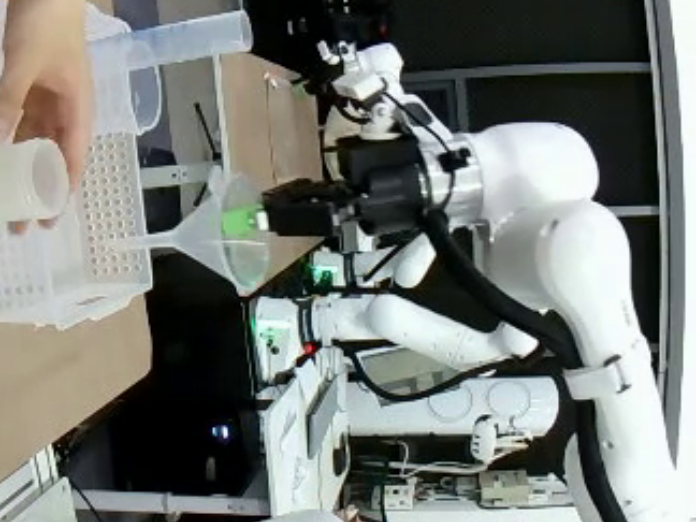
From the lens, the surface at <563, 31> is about 481.4 cm away.
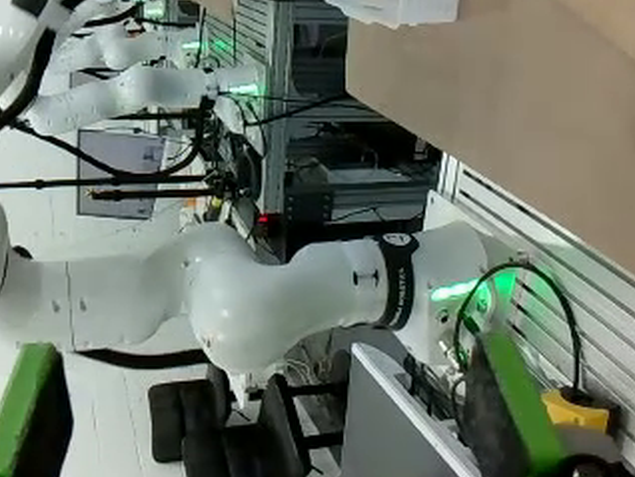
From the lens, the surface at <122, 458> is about 324.2 cm away.
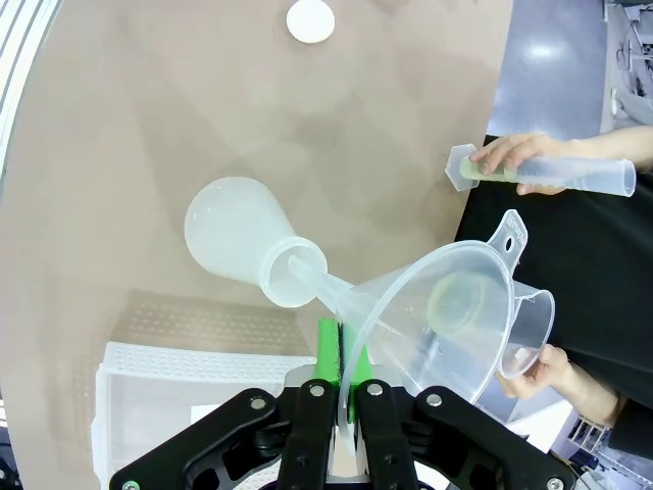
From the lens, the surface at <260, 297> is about 42.3 cm away.
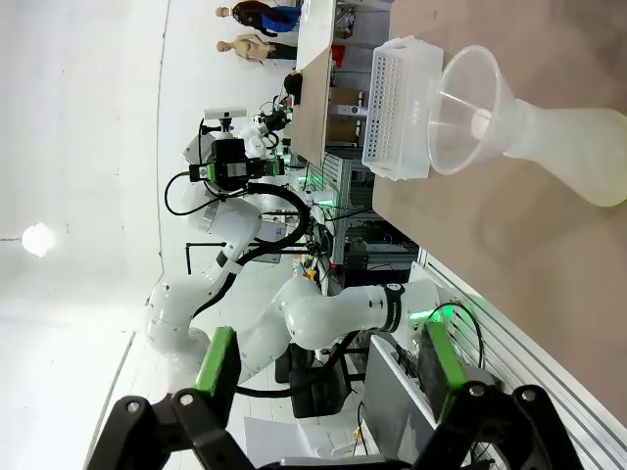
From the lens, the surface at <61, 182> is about 409.1 cm away.
